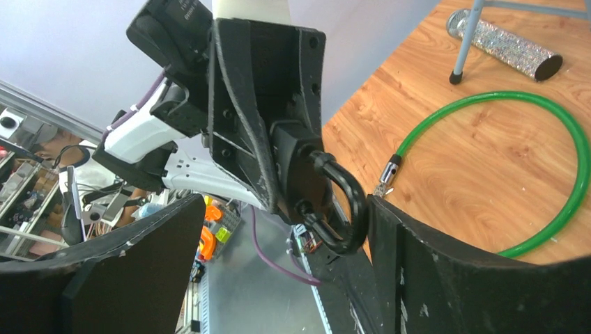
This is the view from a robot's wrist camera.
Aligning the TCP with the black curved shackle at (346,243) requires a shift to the right.
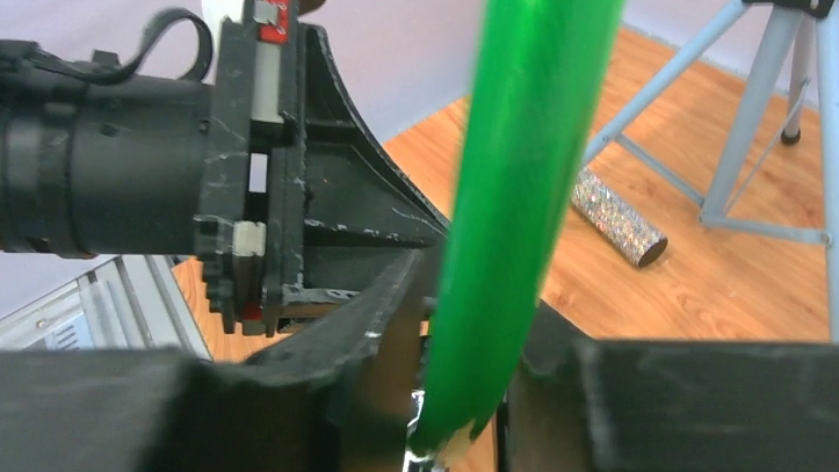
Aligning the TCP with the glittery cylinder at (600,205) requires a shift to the right.
